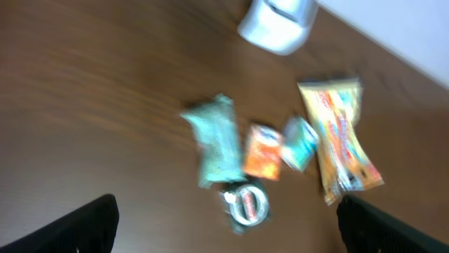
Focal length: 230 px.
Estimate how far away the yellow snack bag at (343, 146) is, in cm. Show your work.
Actual span ~ 19.3 cm
Edges: (329, 82), (354, 190)
Apparent span = sqrt((354 - 329)**2 + (190 - 82)**2) = 111 px
Depth = focal length * actual span / apparent span = 230 * 19.3 / 111 = 40.0 cm
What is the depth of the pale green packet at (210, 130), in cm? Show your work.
Actual span ~ 11.4 cm
Edges: (205, 103), (221, 181)
Apparent span = sqrt((221 - 205)**2 + (181 - 103)**2) = 80 px
Depth = focal length * actual span / apparent span = 230 * 11.4 / 80 = 32.8 cm
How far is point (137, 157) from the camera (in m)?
0.300
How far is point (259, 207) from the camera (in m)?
0.345
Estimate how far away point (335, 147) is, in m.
0.388
